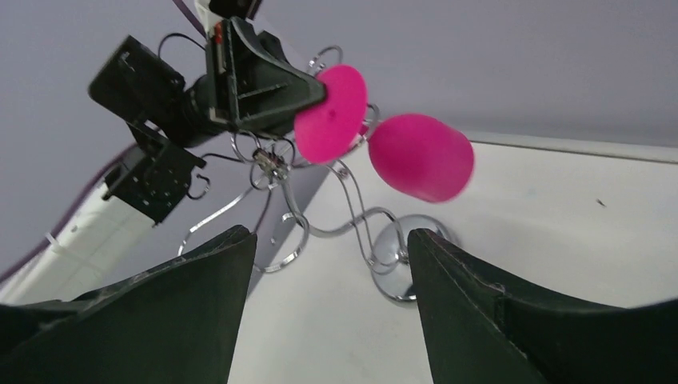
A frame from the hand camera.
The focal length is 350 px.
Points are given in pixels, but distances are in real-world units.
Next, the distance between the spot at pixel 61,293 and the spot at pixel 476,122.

Estimated: 64.0 cm.

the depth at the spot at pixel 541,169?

Close to 51.0 cm.

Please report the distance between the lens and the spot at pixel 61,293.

31.9 cm.

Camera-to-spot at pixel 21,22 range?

It's 48.7 cm away.

